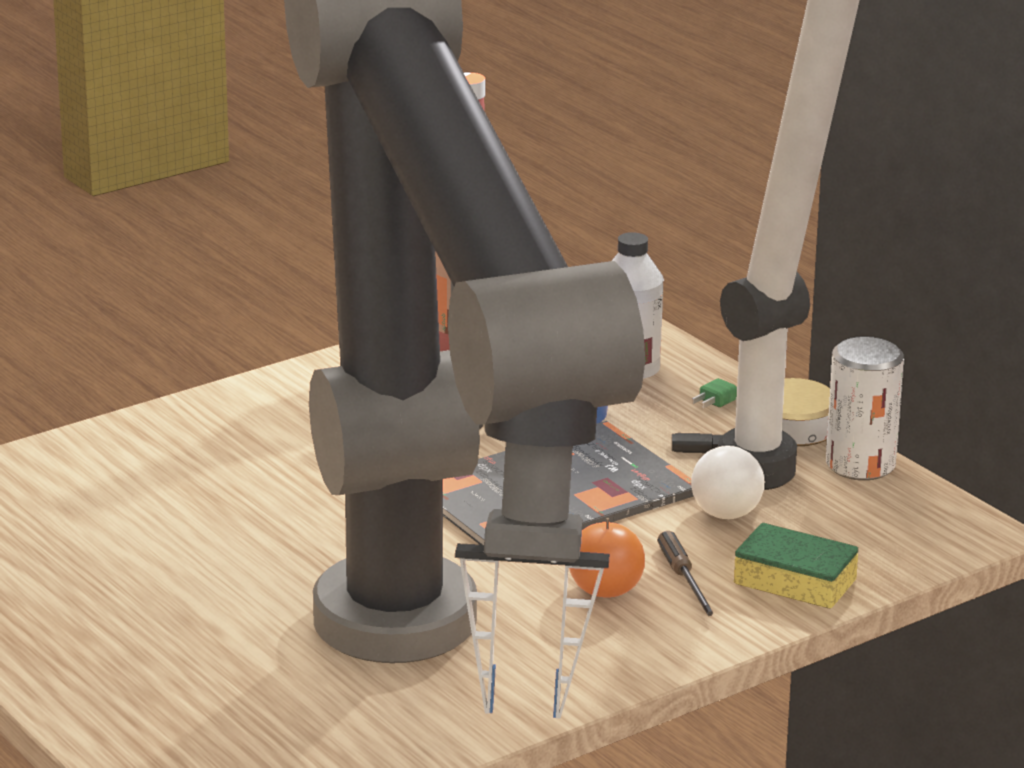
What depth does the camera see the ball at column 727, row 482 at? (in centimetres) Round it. 277
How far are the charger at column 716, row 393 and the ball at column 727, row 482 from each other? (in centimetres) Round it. 25
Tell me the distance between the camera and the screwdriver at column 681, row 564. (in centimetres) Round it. 271
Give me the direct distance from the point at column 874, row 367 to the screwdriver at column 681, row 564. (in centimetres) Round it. 28
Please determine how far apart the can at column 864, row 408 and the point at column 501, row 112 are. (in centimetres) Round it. 348
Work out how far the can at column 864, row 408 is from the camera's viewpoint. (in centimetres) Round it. 284
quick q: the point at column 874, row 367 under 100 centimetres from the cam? no
